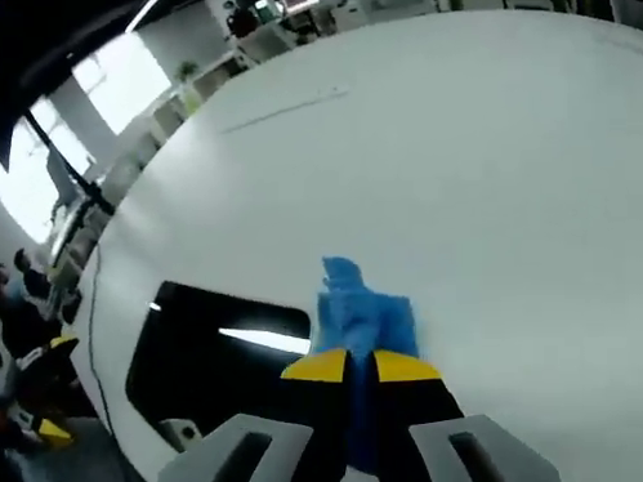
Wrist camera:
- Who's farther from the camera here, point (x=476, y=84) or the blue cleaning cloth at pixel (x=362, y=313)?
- My answer is point (x=476, y=84).
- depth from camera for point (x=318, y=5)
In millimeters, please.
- I'd say 2043 mm.
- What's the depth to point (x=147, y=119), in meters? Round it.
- Estimated at 3.69 m.
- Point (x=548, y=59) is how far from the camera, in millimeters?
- Roughly 247 mm from the viewpoint.
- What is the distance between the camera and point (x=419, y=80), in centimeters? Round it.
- 33 cm or so.
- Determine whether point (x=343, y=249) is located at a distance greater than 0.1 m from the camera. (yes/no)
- yes
